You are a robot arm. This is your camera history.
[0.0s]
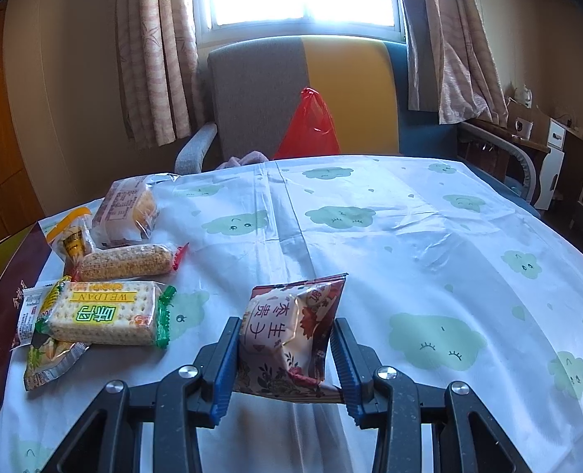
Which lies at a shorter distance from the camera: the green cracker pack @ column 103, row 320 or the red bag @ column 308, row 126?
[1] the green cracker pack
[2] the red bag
[1]
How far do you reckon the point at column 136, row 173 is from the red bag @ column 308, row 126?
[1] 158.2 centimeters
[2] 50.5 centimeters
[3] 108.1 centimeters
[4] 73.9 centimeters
[3]
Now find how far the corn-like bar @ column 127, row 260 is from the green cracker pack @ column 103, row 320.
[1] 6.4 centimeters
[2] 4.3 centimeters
[1]
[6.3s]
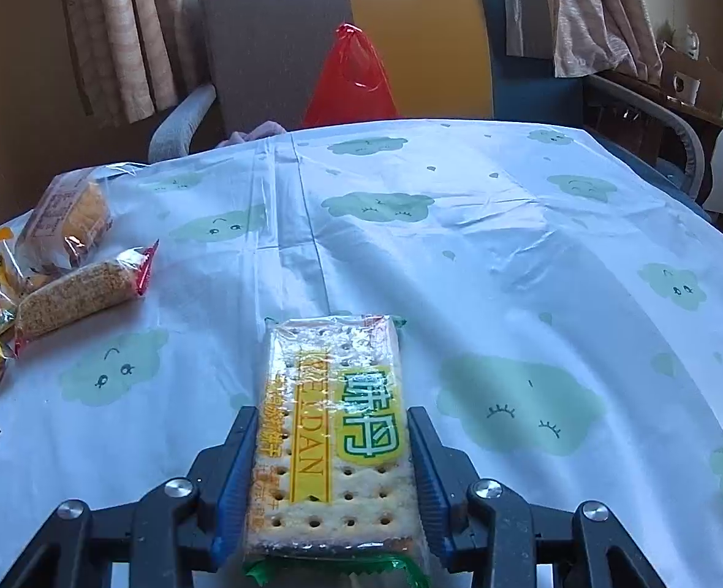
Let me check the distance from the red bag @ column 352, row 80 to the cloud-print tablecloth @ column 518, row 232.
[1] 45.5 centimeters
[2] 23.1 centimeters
[1]
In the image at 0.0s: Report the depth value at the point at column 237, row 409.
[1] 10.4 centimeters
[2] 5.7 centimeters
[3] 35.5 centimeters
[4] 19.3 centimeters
[1]
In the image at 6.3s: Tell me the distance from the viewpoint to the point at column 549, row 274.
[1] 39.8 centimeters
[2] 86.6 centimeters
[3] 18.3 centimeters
[3]
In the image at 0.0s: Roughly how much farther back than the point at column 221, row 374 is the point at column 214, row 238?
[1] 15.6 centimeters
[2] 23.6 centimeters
[1]
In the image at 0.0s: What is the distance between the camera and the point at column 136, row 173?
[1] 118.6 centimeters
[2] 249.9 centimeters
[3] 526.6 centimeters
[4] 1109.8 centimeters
[1]
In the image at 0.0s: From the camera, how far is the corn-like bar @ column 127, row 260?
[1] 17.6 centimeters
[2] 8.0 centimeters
[1]
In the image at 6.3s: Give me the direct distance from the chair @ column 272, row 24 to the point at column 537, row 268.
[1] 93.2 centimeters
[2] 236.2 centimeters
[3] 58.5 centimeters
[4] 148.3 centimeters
[1]
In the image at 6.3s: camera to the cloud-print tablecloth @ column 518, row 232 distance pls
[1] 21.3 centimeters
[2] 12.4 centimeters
[1]
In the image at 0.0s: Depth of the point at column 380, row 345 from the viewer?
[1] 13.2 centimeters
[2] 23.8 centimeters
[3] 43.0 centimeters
[1]
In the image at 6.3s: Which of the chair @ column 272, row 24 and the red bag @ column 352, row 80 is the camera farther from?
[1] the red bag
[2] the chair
[2]
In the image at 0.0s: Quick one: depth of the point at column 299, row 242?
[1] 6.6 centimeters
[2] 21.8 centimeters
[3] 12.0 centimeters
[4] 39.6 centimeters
[2]
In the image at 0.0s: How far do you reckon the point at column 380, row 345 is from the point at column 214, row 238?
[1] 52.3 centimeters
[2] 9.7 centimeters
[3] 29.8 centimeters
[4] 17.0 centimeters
[4]
